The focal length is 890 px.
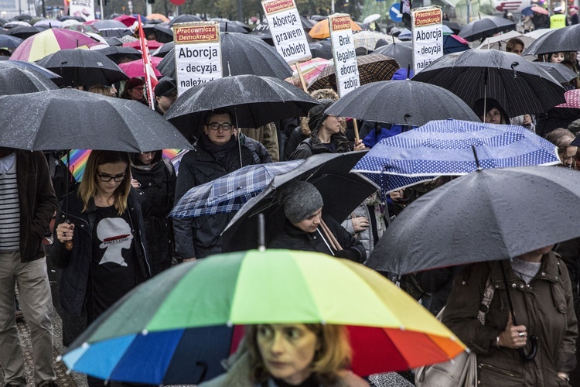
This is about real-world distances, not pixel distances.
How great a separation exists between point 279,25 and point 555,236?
6.91m

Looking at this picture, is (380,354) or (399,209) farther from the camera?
(399,209)

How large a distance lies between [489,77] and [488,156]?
3241 mm

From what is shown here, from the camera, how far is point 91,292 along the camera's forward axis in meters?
5.42

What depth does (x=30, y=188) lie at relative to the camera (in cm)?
575

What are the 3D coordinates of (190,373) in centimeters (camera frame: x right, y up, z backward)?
(-36, -66, -326)

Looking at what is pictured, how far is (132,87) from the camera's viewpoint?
10.6m

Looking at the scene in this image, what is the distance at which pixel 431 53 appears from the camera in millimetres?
10062

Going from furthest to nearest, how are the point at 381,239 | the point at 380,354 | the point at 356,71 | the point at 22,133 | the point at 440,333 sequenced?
the point at 356,71 > the point at 22,133 > the point at 381,239 > the point at 380,354 > the point at 440,333

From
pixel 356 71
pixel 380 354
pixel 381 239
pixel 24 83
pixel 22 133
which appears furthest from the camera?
pixel 356 71

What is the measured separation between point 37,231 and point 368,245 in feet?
7.39

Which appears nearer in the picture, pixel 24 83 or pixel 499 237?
pixel 499 237

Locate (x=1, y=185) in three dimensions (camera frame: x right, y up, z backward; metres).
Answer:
(-1.82, 0.05, -5.66)

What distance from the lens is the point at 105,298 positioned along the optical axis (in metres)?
5.44

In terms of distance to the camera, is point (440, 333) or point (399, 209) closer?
point (440, 333)

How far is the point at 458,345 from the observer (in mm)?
2701

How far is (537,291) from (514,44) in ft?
30.2

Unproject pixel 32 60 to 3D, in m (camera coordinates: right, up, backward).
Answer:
(-3.55, 1.83, -12.30)

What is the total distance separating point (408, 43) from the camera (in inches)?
567

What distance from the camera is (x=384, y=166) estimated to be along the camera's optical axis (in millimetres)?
5246

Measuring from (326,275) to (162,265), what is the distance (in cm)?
471

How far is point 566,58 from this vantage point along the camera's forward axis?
12.0m

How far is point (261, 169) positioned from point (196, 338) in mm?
2124
